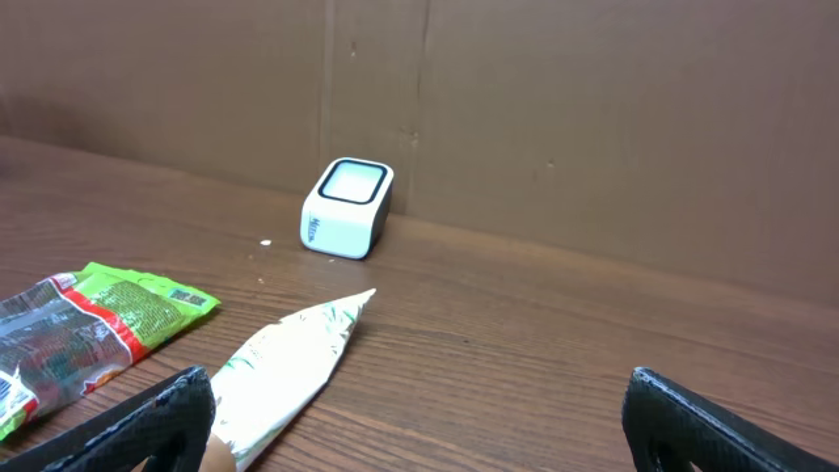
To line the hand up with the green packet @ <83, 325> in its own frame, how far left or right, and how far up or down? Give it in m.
left: 0.251 m / down: 0.123 m
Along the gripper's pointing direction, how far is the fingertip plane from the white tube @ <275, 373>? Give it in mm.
156 mm
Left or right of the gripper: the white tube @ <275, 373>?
left
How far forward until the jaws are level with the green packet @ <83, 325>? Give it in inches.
7.3 in
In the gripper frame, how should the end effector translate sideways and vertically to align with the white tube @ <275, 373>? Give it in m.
left: 0.098 m / down: 0.139 m
